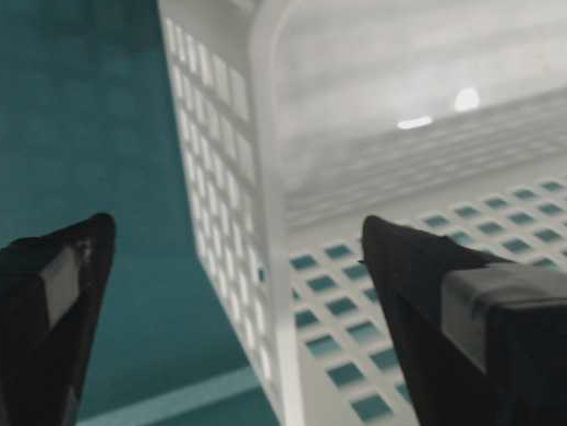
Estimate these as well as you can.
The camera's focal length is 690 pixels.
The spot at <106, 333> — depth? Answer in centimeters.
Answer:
Depth: 27.6 centimeters.
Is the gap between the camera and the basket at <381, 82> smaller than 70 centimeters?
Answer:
yep
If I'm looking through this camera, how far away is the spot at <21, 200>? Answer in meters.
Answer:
It's 0.241 meters away.
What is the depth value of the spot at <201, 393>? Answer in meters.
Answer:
It's 0.306 meters away.
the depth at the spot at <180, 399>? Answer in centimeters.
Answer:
30.2 centimeters.
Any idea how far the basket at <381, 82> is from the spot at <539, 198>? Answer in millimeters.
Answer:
approx 91 millimeters
